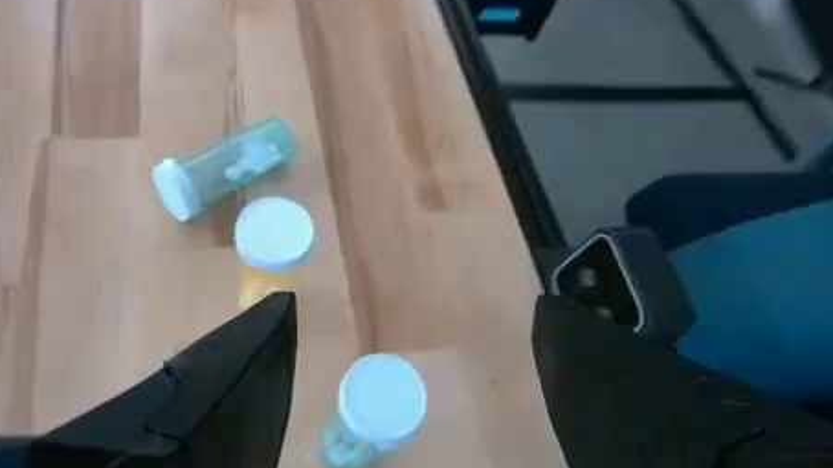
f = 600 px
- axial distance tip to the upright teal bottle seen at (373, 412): 0.048 m
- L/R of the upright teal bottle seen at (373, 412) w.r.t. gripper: left
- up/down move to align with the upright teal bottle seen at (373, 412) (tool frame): 0.057 m down
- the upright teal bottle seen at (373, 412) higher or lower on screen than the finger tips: lower
